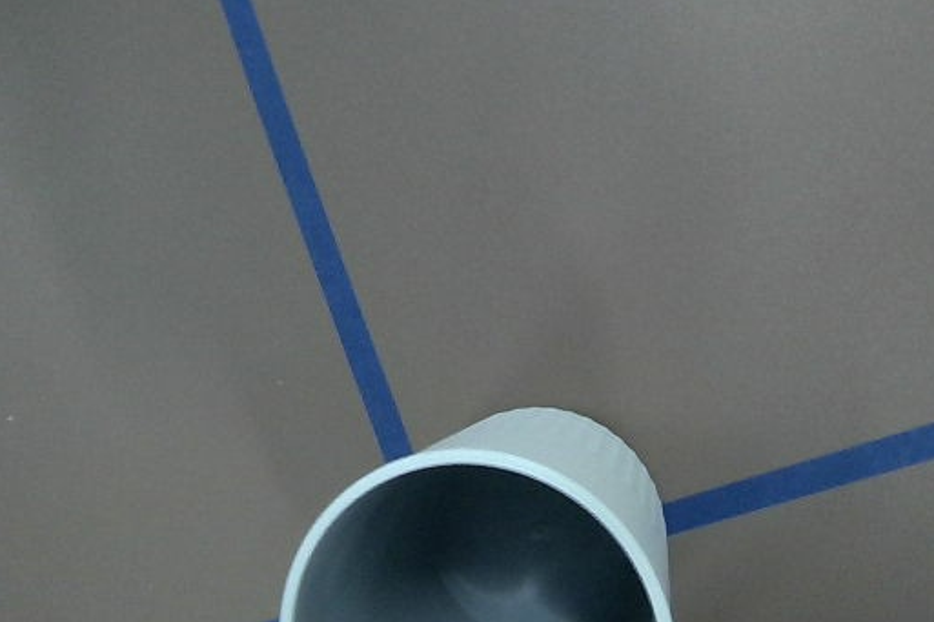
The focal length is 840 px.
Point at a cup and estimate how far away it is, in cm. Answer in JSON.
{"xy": [476, 619], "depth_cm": 24.3}
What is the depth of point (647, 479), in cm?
23.0
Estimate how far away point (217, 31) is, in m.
0.26
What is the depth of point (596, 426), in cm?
23.8
